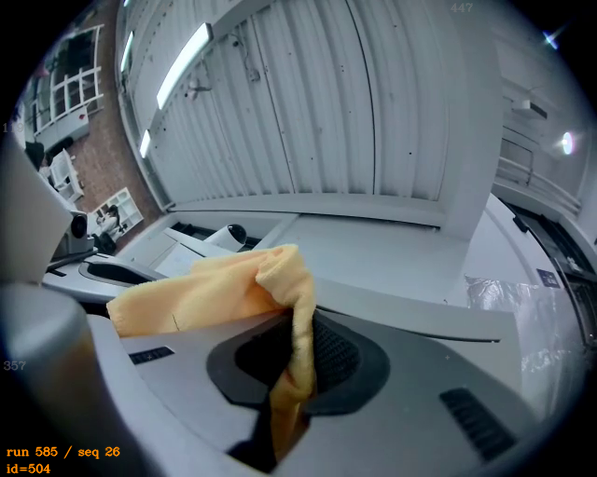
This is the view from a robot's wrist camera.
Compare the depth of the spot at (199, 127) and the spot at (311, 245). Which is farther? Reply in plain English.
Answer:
The spot at (199, 127) lies farther out.
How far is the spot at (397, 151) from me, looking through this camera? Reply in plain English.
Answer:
Estimated at 30.3 inches.
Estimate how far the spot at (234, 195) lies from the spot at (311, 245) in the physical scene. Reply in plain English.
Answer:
Straight line: 59.4 inches.
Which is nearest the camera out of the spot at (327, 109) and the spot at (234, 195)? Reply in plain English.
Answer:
The spot at (327, 109) is in front.
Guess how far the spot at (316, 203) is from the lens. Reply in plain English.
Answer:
It's roughly 45.0 inches from the lens.
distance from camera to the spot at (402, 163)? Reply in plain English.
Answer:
Close to 31.6 inches.
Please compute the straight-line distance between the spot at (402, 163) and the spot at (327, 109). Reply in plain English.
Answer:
Straight line: 26.2 inches.
